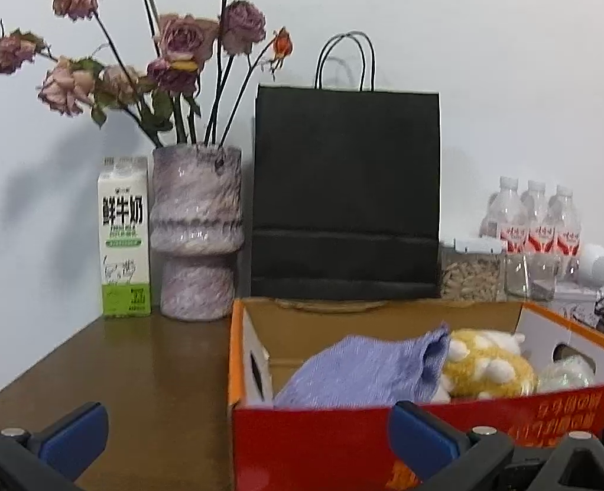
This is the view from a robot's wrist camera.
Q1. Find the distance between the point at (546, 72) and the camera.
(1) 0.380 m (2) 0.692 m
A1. (2)

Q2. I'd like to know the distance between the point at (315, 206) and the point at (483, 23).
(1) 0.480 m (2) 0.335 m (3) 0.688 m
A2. (1)

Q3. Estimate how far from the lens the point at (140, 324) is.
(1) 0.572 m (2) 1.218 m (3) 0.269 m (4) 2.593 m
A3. (1)

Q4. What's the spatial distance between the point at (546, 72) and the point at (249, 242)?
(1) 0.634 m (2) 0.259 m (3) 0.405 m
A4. (1)

